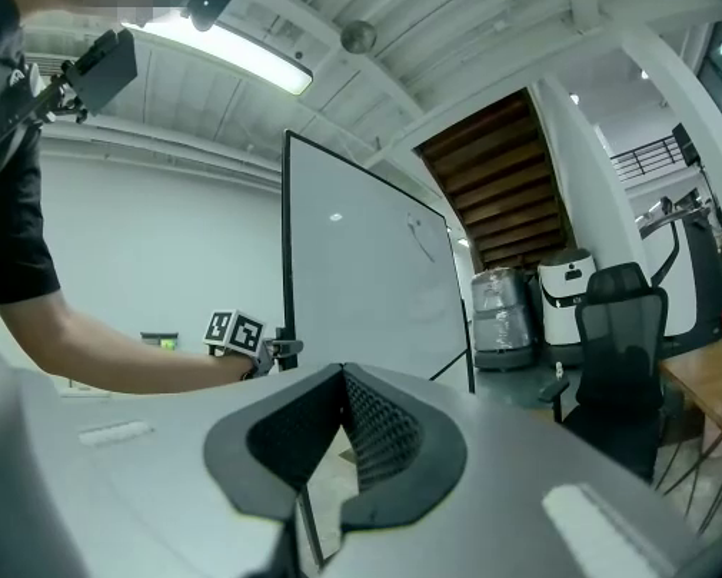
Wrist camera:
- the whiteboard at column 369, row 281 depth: 0.69 m
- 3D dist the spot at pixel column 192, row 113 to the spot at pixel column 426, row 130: 2.08 m
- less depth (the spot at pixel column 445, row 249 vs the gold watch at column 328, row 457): Not in frame
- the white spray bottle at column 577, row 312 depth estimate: No white spray bottle visible
